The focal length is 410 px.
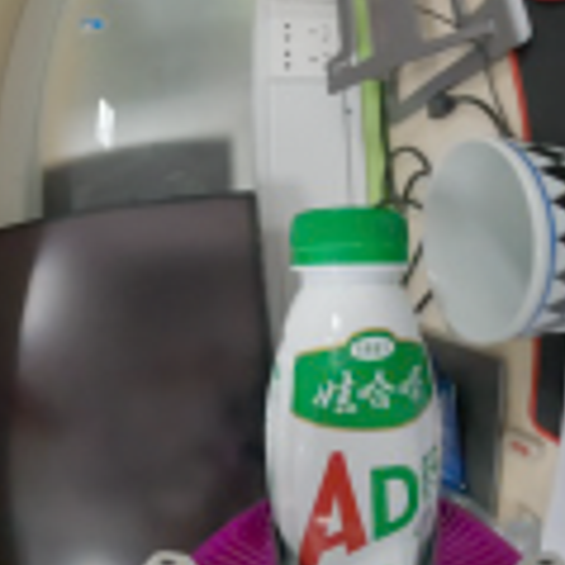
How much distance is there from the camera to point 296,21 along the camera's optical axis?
40.6 cm

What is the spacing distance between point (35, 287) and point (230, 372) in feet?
0.641

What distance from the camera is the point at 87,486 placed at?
0.286 m

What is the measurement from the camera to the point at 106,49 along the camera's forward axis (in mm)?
408

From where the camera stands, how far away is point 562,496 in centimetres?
18.1

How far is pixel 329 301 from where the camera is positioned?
3.96 inches

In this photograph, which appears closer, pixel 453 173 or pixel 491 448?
pixel 453 173

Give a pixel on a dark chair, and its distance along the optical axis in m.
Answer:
(68, 363), 0.311 m

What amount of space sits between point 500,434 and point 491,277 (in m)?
0.179

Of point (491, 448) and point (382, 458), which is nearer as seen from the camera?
point (382, 458)

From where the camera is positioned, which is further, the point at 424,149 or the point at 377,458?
the point at 424,149

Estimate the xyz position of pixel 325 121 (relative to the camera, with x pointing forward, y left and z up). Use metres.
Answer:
(0.421, -0.040, 0.174)

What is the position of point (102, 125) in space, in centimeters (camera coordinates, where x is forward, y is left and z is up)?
(41.7, 21.2, 18.1)

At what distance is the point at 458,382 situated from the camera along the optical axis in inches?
12.15

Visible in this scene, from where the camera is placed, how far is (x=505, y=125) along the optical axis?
229 mm

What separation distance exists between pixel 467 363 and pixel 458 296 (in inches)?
6.54

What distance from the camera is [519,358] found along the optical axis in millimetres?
242

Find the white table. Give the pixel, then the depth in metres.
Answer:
[154, 40], 0.418 metres

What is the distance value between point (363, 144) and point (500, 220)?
0.320m
